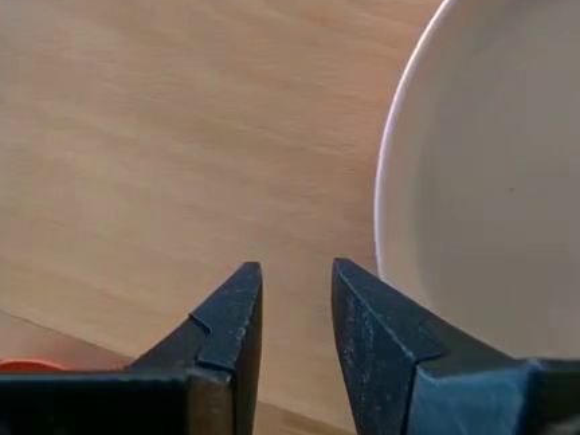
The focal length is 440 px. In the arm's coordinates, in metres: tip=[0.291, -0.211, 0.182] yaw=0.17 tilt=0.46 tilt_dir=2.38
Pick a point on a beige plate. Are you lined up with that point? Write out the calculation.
Beige plate: pixel (525, 191)
Where the gripper would land: (322, 257)
Offset right in the image ≈ 0.063 m
Offset up in the image ≈ 0.024 m
Image right, in the arm's axes = (cos(yaw), sin(yaw)) = (cos(0.17), sin(0.17)) = (0.986, 0.169)
Image up, in the arm's axes = (-sin(yaw), cos(yaw)) = (-0.169, 0.986)
Move = offset right × image right + offset up × image up = 0.063 × (0.986, 0.169) + 0.024 × (-0.169, 0.986) = (0.058, 0.034) m
Goal = tip + move = (0.291, -0.211) + (0.058, 0.034) = (0.349, -0.177) m
Distance to move = √(0.058² + 0.034²) = 0.067 m
Lined up (within 0.02 m)? 0.067 ≥ 0.02, so no
